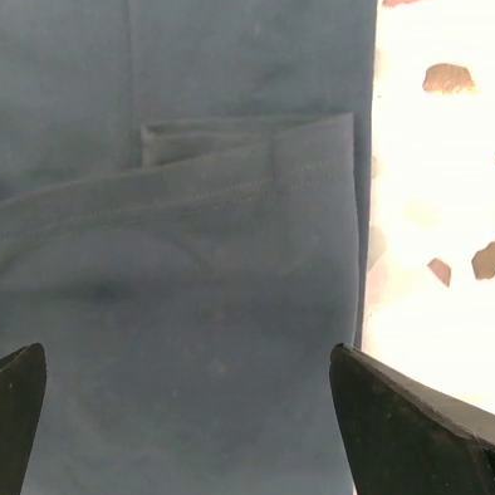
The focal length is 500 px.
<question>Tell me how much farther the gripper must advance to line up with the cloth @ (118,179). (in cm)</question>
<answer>Along the gripper's pointing direction, the cloth lies ahead of the fingertips by 9.7 centimetres.</answer>
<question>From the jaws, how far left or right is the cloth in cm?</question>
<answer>Relative to the jaws, the side-to-side position of the cloth is 3.0 centimetres left.</answer>
